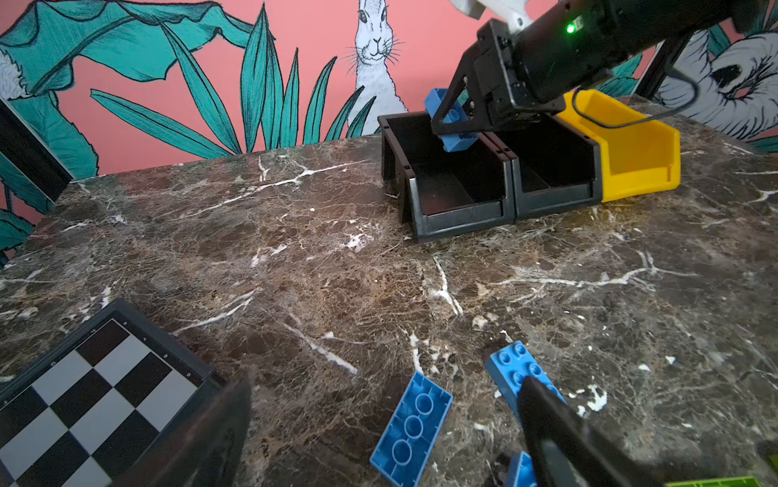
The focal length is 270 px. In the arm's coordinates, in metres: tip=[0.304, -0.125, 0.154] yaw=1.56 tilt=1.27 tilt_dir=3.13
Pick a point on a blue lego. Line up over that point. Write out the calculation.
Blue lego: at (401, 453)
Where the gripper would land: (379, 462)
Gap right in the picture ≈ 0.015 m
Gap up in the picture ≈ 0.004 m
Picture right, in the arm's axes = (cos(yaw), sin(yaw)) = (cos(1.56), sin(1.56)) = (0.011, 1.000)
Picture up, in the arm's axes = (-sin(yaw), cos(yaw)) = (-1.000, 0.011)
Move = gap right * picture right + gap up * picture up = 0.015 * (0.011, 1.000) + 0.004 * (-1.000, 0.011) = (-0.004, 0.015) m
Target = tip + move = (0.304, -0.125) + (-0.004, 0.015) = (0.300, -0.110) m
Distance to move = sqrt((-0.004)^2 + 0.015^2) = 0.016 m
Lined up already (within 0.02 m)? 0.016 < 0.02, so yes
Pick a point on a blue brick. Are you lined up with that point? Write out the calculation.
Blue brick: at (511, 364)
Where the gripper would land: (379, 462)
Gap right in the picture ≈ 0.107 m
Gap up in the picture ≈ 0.057 m
Picture right, in the arm's axes = (cos(yaw), sin(yaw)) = (cos(1.56), sin(1.56)) = (0.011, 1.000)
Picture up, in the arm's axes = (-sin(yaw), cos(yaw)) = (-1.000, 0.011)
Move = gap right * picture right + gap up * picture up = 0.107 * (0.011, 1.000) + 0.057 * (-1.000, 0.011) = (-0.056, 0.108) m
Target = tip + move = (0.304, -0.125) + (-0.056, 0.108) = (0.248, -0.017) m
Distance to move = sqrt((-0.056)^2 + 0.108^2) = 0.122 m
Lined up (within 0.02 m)? 0.122 >= 0.02, so no
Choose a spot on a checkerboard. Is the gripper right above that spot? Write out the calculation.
Checkerboard: at (87, 411)
Where the gripper would land: (379, 462)
Gap right in the picture ≈ -0.197 m
Gap up in the picture ≈ 0.026 m
Picture right, in the arm's axes = (cos(yaw), sin(yaw)) = (cos(1.56), sin(1.56)) = (0.011, 1.000)
Picture up, in the arm's axes = (-sin(yaw), cos(yaw)) = (-1.000, 0.011)
Move = gap right * picture right + gap up * picture up = -0.197 * (0.011, 1.000) + 0.026 * (-1.000, 0.011) = (-0.028, -0.197) m
Target = tip + move = (0.304, -0.125) + (-0.028, -0.197) = (0.276, -0.322) m
Distance to move = sqrt((-0.028)^2 + (-0.197)^2) = 0.199 m
Lined up (within 0.02 m)? 0.199 >= 0.02, so no
